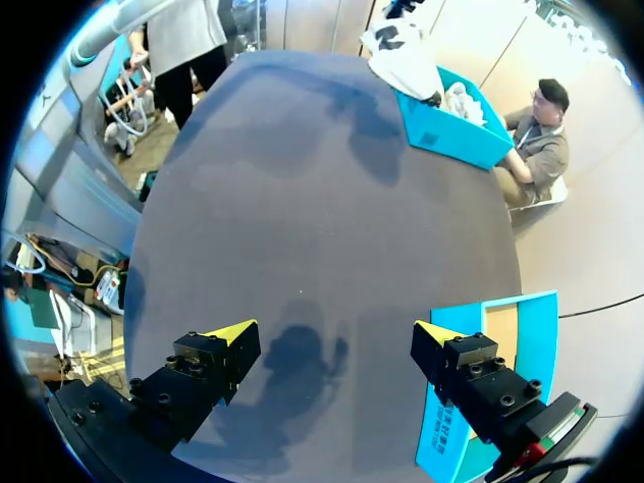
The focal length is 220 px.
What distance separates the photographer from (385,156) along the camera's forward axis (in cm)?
46.8

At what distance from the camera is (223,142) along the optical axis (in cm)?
44.9

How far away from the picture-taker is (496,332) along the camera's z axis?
340 mm

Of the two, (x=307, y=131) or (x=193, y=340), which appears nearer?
(x=193, y=340)

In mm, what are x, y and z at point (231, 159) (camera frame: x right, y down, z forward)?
(-206, -185, 432)

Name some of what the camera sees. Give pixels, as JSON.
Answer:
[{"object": "teal box", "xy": [540, 338]}]

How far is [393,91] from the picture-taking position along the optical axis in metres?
0.584

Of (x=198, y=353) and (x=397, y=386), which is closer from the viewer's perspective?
(x=198, y=353)

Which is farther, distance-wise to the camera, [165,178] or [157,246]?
[165,178]

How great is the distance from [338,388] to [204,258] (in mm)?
334

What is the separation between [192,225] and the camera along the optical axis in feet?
1.231

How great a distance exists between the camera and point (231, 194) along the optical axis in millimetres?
404

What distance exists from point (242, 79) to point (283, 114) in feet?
0.979

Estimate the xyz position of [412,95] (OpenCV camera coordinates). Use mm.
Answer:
(130, -220, 245)

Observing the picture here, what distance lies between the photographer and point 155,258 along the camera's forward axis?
345mm

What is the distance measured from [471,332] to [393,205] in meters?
0.289

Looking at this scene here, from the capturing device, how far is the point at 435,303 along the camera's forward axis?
36.3cm

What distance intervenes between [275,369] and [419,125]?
603 mm
